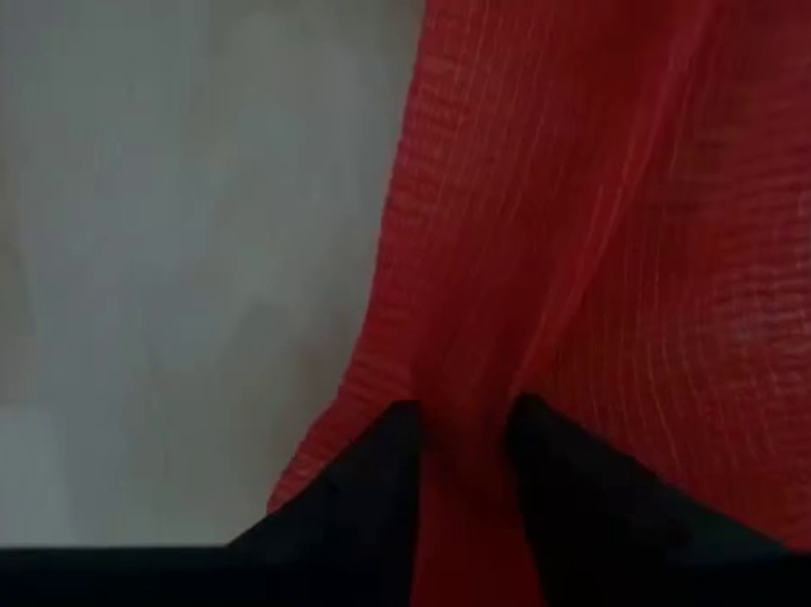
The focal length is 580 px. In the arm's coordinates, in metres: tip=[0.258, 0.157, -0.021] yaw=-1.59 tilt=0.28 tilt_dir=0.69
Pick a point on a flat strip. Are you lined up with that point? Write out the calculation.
Flat strip: at (467, 386)
Spot straight below the gripper: (468, 422)
Gap right in the image ~ 0.000 m
Gap up in the image ~ 0.007 m
Image right, in the arm's axes = (cos(yaw), sin(yaw)) = (cos(-1.59), sin(-1.59)) = (-0.019, -1.000)
Image up, in the arm's axes = (-sin(yaw), cos(yaw)) = (1.000, -0.019)
Move = gap right * image right + gap up * image up = 0.000 * (-0.019, -1.000) + 0.007 * (1.000, -0.019) = (0.007, 0.000) m
Goal = tip + move = (0.258, 0.157) + (0.007, 0.000) = (0.265, 0.157) m
Length of the move = sqrt(0.007**2 + 0.000**2) = 0.007 m
Lined up (within 0.02 m)? 0.007 < 0.02, so yes
